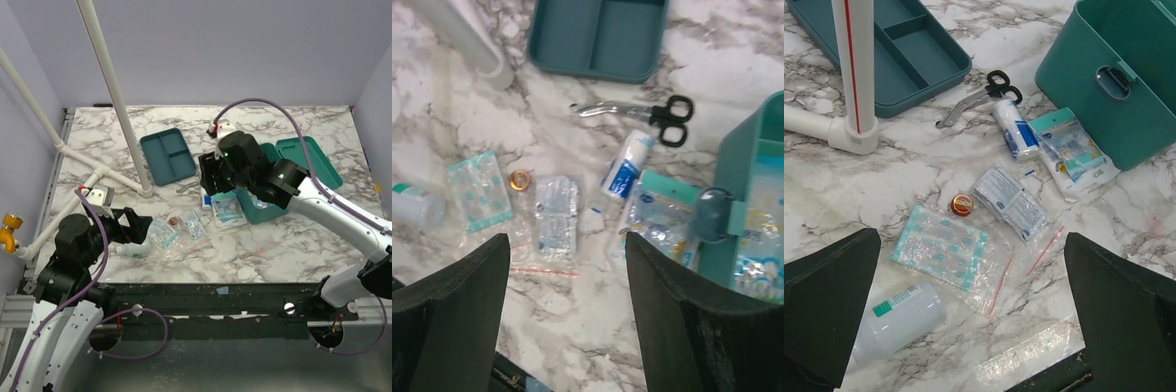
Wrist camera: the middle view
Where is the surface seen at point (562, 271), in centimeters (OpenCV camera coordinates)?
(-3.2, 9.2, 39.1)

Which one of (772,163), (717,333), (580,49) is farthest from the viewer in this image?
(580,49)

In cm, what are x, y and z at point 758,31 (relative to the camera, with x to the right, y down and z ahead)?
(20.2, -19.5, 38.2)

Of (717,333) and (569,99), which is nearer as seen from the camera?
(717,333)

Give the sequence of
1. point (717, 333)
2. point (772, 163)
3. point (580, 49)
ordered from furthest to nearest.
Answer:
point (580, 49) > point (772, 163) > point (717, 333)

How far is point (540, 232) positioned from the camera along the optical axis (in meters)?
0.388

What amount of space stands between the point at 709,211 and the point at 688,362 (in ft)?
0.749

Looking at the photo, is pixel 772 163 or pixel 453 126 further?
pixel 453 126

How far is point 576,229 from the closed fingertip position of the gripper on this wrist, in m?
0.239

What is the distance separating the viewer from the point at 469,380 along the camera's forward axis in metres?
0.091

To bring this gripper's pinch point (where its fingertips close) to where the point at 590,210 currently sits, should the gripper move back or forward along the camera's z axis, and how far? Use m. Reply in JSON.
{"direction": "forward", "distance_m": 0.243}

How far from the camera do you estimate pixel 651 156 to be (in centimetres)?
38.7

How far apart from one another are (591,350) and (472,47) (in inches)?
14.13

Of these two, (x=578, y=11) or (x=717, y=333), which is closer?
(x=717, y=333)

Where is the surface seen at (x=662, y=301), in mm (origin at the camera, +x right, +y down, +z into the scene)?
(19, 28, 84)

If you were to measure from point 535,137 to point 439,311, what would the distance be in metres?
0.348

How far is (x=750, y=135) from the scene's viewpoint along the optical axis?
0.270 m

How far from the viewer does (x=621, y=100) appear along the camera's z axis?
0.394m

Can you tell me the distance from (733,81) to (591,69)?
169 millimetres

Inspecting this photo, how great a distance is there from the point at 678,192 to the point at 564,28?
250 mm

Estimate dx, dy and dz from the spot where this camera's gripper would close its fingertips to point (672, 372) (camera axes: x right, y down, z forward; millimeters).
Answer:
(30, 22, -73)

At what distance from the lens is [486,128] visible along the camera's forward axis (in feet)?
1.347

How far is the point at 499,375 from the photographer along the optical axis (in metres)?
0.403

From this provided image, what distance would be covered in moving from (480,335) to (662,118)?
339mm

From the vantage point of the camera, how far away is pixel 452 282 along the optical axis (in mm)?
87

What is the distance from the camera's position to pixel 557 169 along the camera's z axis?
0.398m

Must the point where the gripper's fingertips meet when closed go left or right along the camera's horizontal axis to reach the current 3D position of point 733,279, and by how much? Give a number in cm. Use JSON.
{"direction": "right", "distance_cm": 12.6}
